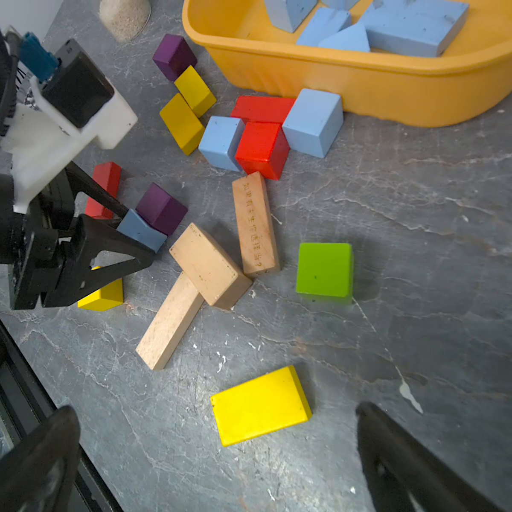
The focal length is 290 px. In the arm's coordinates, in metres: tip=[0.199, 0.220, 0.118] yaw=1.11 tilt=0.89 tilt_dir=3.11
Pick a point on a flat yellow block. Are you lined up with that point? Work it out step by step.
Flat yellow block: at (260, 406)
Going straight down, the gripper lands at: (290, 391)
Error right in the picture: about -0.019 m
Error up in the picture: about -0.009 m
Picture right, in the arm's axes = (cos(yaw), sin(yaw)) = (cos(1.11), sin(1.11)) = (0.445, 0.896)
Picture up, in the arm's axes = (-sin(yaw), cos(yaw)) = (-0.896, 0.445)
Move = error right * picture right + error up * picture up = -0.019 * (0.445, 0.896) + (-0.009) * (-0.896, 0.445) = (0.000, -0.021) m
New position = tip + move = (0.199, 0.220) + (0.000, -0.021) = (0.199, 0.199) m
Distance to move = sqrt(0.000^2 + (-0.021)^2) = 0.021 m
Lined up (within 0.02 m)? 0.021 >= 0.02, so no
